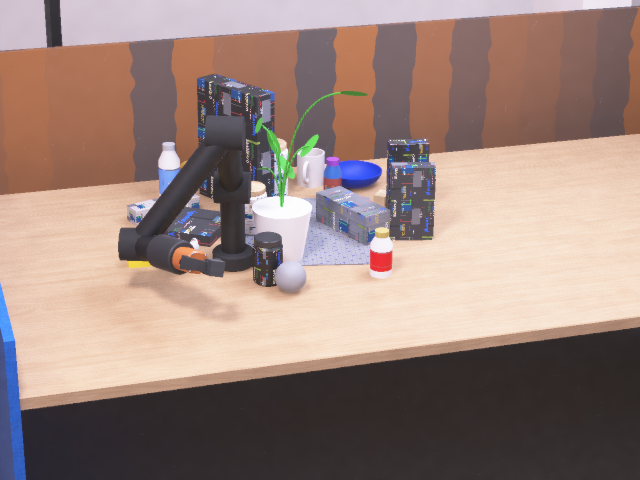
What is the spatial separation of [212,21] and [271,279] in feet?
10.014

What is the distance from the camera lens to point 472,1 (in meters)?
5.918

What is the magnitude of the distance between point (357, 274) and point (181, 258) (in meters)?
0.477

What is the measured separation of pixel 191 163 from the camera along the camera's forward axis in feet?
9.914

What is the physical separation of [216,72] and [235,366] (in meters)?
1.185

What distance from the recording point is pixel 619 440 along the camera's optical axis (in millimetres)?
3799

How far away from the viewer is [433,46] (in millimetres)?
3959

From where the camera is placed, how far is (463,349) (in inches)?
116.44

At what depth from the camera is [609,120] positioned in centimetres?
420.4

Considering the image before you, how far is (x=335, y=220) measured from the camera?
343.1cm

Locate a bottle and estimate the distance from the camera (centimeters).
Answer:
(381, 254), 318.5 centimeters

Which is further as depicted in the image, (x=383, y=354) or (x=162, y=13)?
(x=162, y=13)

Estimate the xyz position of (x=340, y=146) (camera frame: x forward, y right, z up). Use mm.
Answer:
(3992, 55, 249)

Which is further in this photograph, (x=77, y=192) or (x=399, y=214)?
(x=77, y=192)

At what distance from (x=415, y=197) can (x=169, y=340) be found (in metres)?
0.724

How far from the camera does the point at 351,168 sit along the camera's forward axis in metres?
3.761

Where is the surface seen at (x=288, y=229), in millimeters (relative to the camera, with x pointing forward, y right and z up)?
(3212, -67, 22)

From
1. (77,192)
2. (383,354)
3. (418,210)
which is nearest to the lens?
(383,354)
